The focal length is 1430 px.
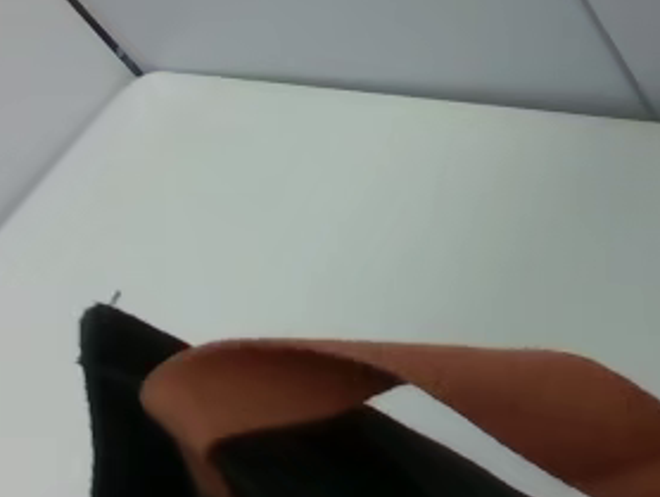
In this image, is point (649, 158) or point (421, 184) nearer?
point (649, 158)

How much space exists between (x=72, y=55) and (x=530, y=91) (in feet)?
1.12

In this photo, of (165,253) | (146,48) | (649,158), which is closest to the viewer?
(649,158)

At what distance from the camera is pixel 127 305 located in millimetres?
711

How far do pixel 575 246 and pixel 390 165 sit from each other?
13.6 cm

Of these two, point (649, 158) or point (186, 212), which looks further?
point (186, 212)

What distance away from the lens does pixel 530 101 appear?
2.065 feet

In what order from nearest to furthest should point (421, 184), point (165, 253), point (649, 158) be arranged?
point (649, 158) → point (421, 184) → point (165, 253)

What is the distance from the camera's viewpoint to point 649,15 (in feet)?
1.71

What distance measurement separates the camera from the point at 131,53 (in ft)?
2.86

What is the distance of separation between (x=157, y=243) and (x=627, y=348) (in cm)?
30.9

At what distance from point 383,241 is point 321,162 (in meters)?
0.09

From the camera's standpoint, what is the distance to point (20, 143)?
85.7 centimetres

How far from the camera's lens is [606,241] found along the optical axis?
1.766 ft

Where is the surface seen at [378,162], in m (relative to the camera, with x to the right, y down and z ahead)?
(0.023, -0.040, 0.667)

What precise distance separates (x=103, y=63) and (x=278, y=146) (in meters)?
0.19

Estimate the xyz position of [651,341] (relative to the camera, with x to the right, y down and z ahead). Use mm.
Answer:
(111, 32, 490)

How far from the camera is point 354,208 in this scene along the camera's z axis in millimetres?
654

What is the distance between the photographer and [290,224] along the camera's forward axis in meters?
0.67

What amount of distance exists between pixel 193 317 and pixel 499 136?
166mm

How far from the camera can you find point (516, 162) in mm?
605

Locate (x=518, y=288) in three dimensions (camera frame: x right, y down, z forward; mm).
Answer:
(73, 16, 550)
